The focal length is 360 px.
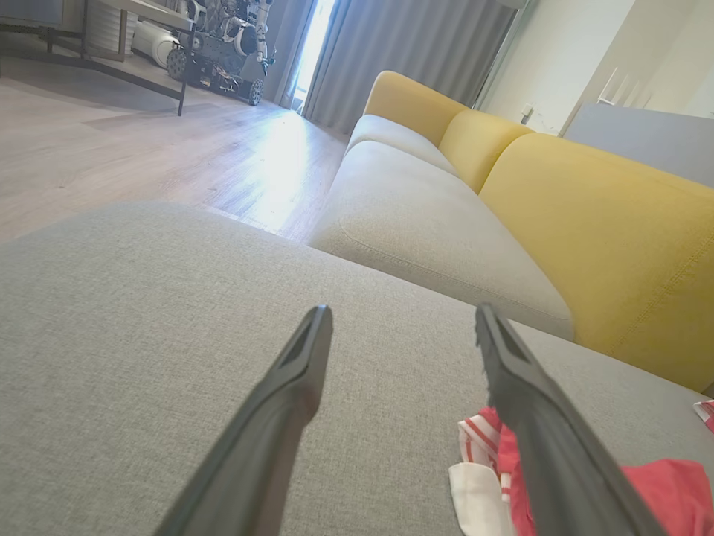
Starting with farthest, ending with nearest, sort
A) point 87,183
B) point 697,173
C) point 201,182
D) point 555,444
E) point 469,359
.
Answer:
point 201,182
point 87,183
point 697,173
point 469,359
point 555,444

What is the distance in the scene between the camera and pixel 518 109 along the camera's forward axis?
2350 mm

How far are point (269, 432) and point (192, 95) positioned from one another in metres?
2.937

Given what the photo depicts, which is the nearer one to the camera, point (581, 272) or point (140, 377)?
point (140, 377)

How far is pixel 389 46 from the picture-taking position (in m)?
3.305

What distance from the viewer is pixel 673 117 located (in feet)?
3.501

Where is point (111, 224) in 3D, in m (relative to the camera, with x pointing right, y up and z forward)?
(-0.235, 0.042, 0.377)

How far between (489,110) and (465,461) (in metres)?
3.237

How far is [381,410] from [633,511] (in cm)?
22.2

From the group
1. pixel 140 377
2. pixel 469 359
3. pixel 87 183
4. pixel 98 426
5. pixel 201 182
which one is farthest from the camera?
pixel 201 182

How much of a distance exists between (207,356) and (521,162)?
1.376 meters

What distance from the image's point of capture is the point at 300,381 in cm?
8.0

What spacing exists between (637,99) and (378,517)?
215.4cm

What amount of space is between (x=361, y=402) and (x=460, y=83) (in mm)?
3756

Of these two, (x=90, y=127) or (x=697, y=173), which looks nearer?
(x=697, y=173)

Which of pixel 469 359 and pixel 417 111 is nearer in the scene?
pixel 469 359

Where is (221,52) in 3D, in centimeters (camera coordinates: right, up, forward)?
(-102.8, 164.6, 294.1)

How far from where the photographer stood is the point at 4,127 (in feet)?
4.079

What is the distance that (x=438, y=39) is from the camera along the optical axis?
3.253 meters

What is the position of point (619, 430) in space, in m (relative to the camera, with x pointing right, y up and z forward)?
(0.259, -0.161, 0.320)

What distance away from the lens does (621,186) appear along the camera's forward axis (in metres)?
0.791

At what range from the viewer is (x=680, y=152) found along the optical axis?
998 mm

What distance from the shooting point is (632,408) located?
1.206ft
